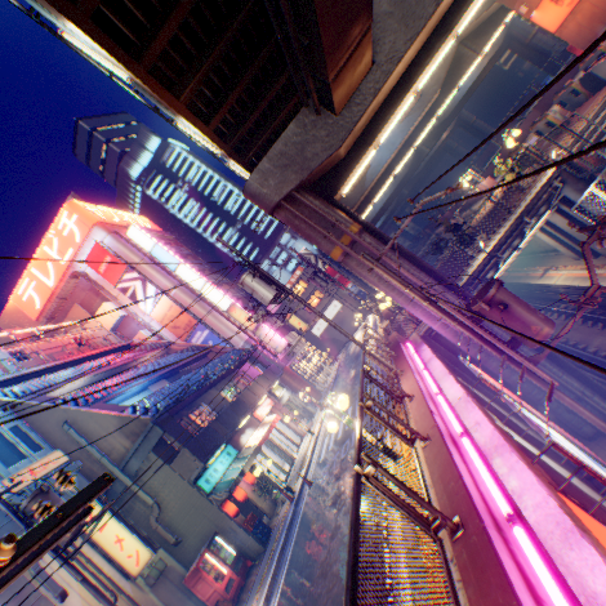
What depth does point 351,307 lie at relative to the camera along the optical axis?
208 feet

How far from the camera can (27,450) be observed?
16.3 m

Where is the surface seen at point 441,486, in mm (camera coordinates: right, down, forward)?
(1851, 2477, 5722)

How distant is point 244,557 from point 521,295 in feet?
94.5

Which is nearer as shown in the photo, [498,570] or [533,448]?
[498,570]

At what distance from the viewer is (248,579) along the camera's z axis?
657 inches

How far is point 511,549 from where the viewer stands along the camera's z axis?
14.1ft

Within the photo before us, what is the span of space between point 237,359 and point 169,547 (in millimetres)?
14033

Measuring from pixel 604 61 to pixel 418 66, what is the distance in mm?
8288

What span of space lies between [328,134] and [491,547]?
543 inches

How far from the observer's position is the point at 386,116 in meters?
16.0

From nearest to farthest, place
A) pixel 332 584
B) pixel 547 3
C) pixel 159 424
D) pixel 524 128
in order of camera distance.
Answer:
pixel 332 584 → pixel 159 424 → pixel 547 3 → pixel 524 128

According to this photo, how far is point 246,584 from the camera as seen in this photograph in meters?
16.3

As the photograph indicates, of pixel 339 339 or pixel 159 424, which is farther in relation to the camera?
pixel 339 339

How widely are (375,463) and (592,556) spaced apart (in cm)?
211

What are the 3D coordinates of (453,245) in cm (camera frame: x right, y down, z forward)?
(670, -259, 1897)

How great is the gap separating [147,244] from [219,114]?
3441 centimetres

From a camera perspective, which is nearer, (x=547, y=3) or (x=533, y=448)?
(x=533, y=448)

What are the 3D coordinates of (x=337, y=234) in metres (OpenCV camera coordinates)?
(1.25, -2.62, 15.69)

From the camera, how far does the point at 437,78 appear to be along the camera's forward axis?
2737 centimetres

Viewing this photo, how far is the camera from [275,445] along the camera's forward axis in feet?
88.5

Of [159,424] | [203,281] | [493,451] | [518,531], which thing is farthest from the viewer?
[203,281]

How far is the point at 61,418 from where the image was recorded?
19.0 m
